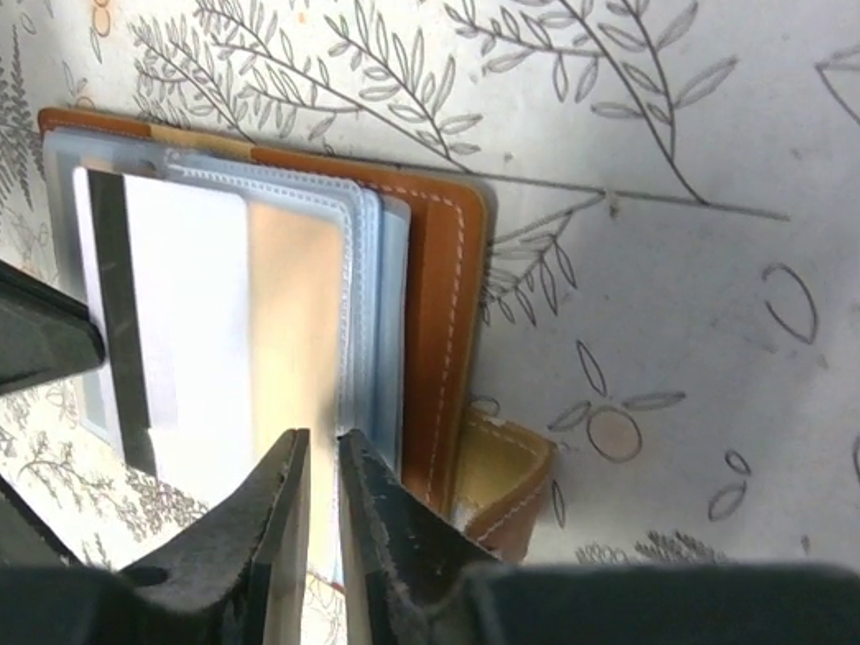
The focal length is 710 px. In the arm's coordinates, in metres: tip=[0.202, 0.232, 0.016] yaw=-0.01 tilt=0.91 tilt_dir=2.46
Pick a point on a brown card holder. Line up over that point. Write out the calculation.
Brown card holder: pixel (477, 461)
Spot straight below the gripper: (343, 433)
Offset right in the picture: about 0.029 m
Offset up in the picture: about 0.001 m
Picture right, in the arm's axes = (cos(yaw), sin(yaw)) = (cos(-0.01), sin(-0.01)) = (1.000, -0.010)
Picture up, in the arm's axes = (-sin(yaw), cos(yaw)) = (0.010, 1.000)
Move = offset right * picture right + offset up * picture up = 0.029 * (1.000, -0.010) + 0.001 * (0.010, 1.000) = (0.029, 0.001) m
New position = tip + move = (0.202, 0.232) + (0.029, 0.001) = (0.231, 0.233) m
Distance to move = sqrt(0.029^2 + 0.001^2) = 0.029 m
Already lined up (within 0.02 m)? 0.029 >= 0.02, so no
